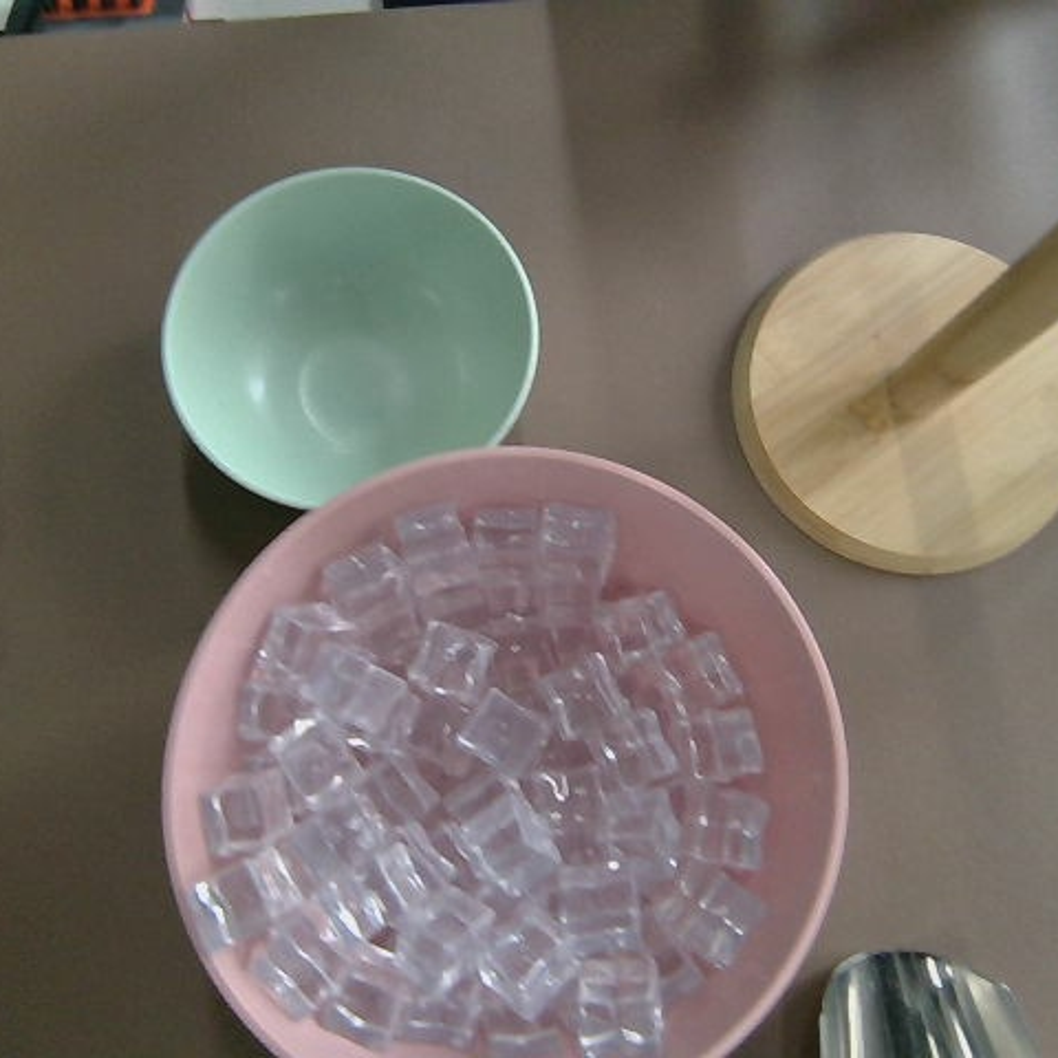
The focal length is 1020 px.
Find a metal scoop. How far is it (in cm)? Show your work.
Position in the image: (893, 1003)
Endpoints: (823, 1005), (1017, 1005)
Span in the image = 1017 - 823 = 194 px
Physical span ≈ 7.3 cm
Distance from the camera = focal length * physical span / span in the image = 1020 * 7.3 / 194 = 38.4 cm
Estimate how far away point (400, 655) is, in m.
0.36
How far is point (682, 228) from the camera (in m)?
0.46
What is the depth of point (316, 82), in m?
0.47
